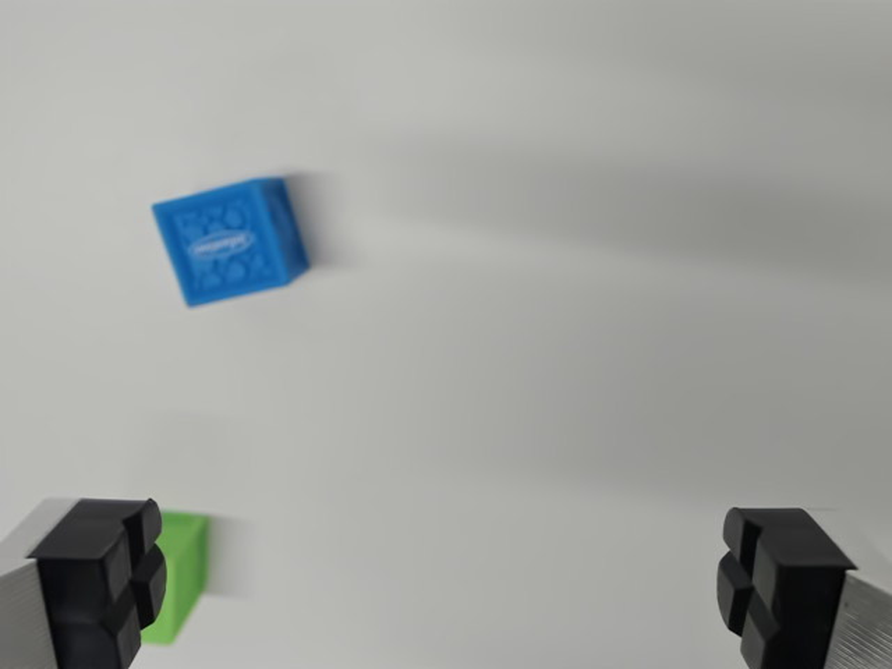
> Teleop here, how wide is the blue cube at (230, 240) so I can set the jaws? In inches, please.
3
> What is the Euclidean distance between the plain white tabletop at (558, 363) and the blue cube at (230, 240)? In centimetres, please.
19
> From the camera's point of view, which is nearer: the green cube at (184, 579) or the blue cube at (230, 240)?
blue cube
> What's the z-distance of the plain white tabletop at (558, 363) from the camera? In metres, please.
0.42
